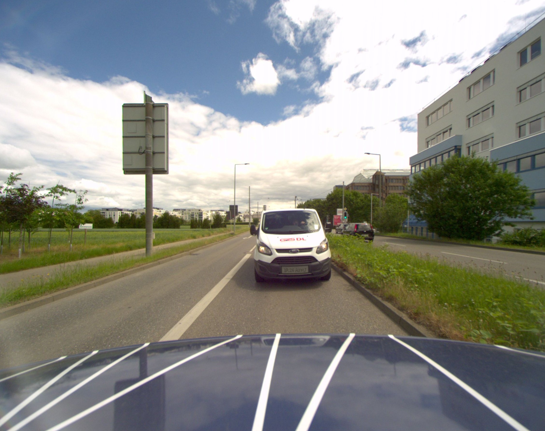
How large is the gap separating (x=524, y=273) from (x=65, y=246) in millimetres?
30096

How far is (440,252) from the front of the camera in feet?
36.3

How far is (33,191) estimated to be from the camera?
17.8 m

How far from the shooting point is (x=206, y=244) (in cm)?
1529

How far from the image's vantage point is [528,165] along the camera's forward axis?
78.1 feet

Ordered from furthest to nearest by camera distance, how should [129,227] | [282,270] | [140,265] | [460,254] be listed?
[129,227] > [460,254] > [140,265] > [282,270]

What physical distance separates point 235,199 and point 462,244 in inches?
1014

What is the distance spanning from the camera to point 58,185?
17.9m

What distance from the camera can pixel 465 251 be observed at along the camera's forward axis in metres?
11.4

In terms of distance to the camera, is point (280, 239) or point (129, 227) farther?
point (129, 227)

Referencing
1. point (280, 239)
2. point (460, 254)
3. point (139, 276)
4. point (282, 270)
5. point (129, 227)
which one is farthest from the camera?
point (129, 227)

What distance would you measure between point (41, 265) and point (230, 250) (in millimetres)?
9626

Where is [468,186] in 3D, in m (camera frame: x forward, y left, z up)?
(16.55, -15.16, 2.22)

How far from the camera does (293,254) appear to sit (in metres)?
4.82

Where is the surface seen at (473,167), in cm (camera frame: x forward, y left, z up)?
(1360, -1274, 302)

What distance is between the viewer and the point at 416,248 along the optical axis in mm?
12670

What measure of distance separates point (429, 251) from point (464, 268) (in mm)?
4671

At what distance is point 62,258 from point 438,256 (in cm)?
2004

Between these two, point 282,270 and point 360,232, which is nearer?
point 282,270

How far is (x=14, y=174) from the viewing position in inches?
715

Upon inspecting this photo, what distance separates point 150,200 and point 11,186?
646 inches

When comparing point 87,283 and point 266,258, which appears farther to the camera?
point 87,283

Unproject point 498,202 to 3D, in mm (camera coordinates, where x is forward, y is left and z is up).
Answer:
(12729, -13508, 789)
